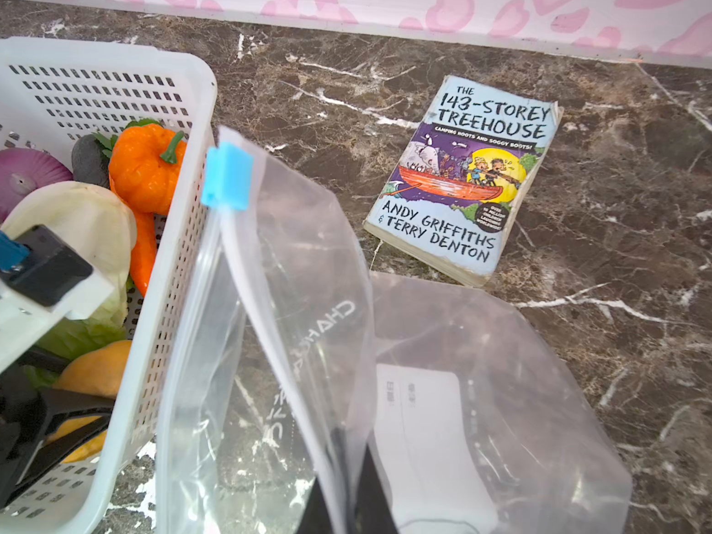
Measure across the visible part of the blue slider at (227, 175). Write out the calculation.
True size ≈ 1.1 cm
Opposite edges: (206, 173), (251, 179)
Size in the image = √((251 - 206)² + (179 - 173)²) = 45 px
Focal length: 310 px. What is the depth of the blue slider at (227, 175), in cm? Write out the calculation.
Depth = focal length × true size / size in the image = 310 × 1.1 / 45 = 7.6 cm
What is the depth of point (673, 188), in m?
0.332
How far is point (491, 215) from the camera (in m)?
0.299
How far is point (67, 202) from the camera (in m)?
0.232
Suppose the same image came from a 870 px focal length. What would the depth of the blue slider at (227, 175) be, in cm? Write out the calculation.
Depth = focal length × true size / size in the image = 870 × 1.1 / 45 = 21.3 cm
